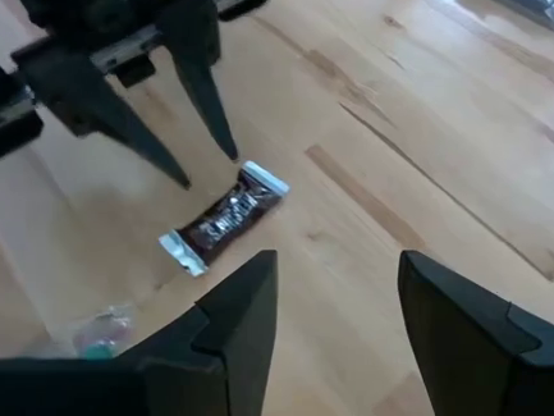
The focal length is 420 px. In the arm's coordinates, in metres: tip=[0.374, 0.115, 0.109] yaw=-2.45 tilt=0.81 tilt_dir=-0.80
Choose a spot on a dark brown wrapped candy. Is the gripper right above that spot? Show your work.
Dark brown wrapped candy: pixel (223, 215)
Going straight down, the gripper lands at: (350, 338)
Offset right in the picture ≈ -0.071 m
Offset up in the picture ≈ 0.069 m
Picture right, in the arm's axes = (cos(yaw), sin(yaw)) = (cos(-2.45), sin(-2.45)) = (-0.770, -0.638)
Picture up, in the arm's axes = (-sin(yaw), cos(yaw)) = (0.638, -0.770)
Move = offset right · picture right + offset up · picture up = -0.071 · (-0.770, -0.638) + 0.069 · (0.638, -0.770) = (0.099, -0.008) m
Goal = tip + move = (0.374, 0.115) + (0.099, -0.008) = (0.473, 0.107) m
Length of the move = √(0.099² + (-0.008)²) = 0.099 m
Lined up (within 0.02 m)? 0.099 ≥ 0.02, so no
